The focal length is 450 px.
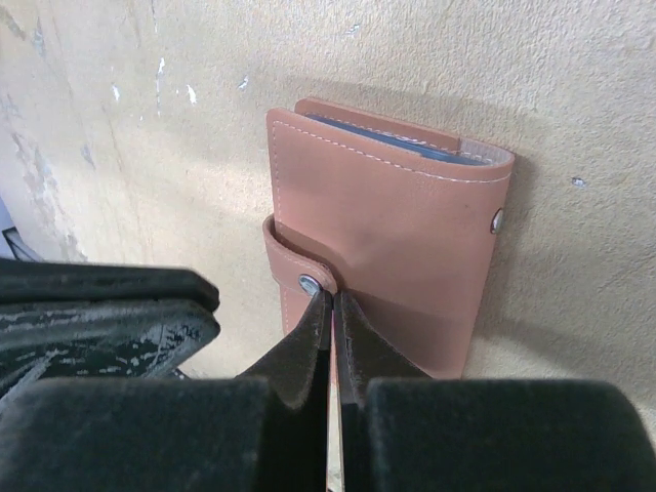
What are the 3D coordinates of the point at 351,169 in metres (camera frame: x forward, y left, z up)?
(0.123, -0.006, 0.021)

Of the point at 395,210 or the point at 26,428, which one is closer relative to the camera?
the point at 26,428

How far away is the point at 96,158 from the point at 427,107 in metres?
0.25

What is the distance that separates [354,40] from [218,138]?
3.34 inches

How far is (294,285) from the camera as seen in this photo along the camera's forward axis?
16.0 centimetres

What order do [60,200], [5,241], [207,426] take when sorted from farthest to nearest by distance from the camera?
[5,241] → [60,200] → [207,426]

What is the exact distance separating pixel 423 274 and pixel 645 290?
0.172ft

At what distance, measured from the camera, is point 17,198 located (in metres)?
0.49

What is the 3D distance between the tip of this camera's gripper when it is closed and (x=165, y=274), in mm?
59

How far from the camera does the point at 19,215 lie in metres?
0.53

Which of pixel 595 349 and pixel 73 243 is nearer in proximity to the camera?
pixel 595 349

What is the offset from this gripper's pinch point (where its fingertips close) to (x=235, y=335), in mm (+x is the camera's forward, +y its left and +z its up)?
(115, 57, -36)

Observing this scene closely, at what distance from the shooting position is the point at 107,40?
218 mm

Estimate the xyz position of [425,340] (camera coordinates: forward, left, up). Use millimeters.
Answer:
(136, -30, -29)

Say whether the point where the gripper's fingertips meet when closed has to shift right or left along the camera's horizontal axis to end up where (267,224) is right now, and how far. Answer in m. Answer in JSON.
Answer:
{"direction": "left", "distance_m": 0.024}

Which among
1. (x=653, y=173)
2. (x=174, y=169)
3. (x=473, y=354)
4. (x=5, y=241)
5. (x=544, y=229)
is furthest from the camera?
(x=5, y=241)

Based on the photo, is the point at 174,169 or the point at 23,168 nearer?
the point at 174,169

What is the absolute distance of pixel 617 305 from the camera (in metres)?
0.11

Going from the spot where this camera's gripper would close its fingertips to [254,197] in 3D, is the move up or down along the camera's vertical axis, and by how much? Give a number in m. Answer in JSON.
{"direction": "up", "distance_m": 0.038}

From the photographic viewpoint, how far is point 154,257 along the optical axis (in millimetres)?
298

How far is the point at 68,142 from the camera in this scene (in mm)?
314

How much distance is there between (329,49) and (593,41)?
7.1cm

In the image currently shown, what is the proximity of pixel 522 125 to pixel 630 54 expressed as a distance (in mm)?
25

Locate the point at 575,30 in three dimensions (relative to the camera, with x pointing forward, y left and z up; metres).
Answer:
(0.089, -0.050, 0.044)

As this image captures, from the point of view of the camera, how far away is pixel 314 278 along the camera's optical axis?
15.0 cm

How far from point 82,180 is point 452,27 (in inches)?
12.03

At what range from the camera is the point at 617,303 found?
0.11 metres
